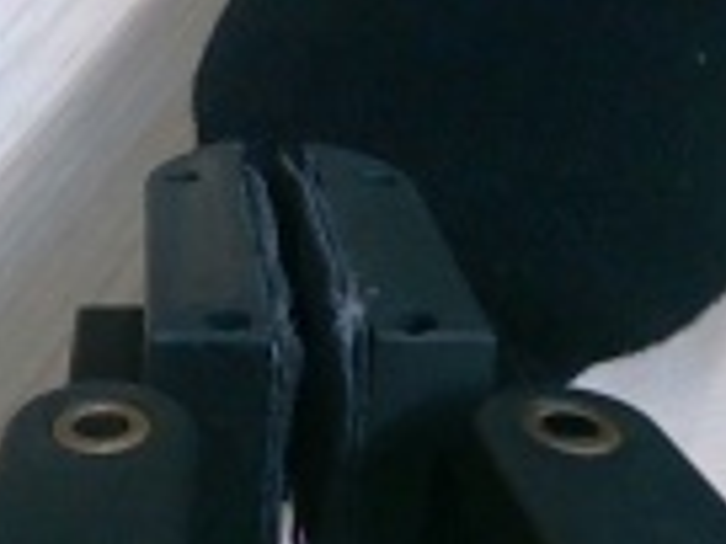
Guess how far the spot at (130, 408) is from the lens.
0.073m

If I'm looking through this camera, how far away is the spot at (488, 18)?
0.187m

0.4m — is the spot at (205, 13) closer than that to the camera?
yes

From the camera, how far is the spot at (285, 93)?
0.164m

